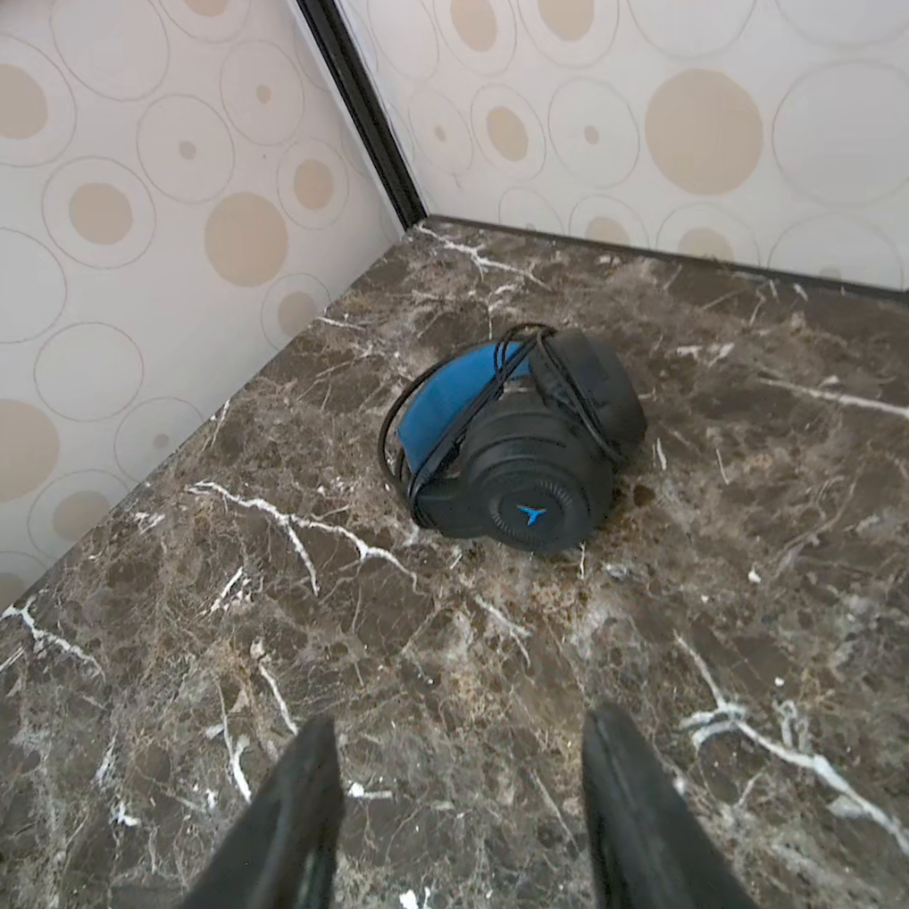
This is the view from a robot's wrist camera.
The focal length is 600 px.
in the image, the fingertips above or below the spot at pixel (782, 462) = below
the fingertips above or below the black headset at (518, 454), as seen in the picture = below
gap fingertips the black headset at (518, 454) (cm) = 26.7
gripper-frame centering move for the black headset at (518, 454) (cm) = right by 3.6; down by 10.3
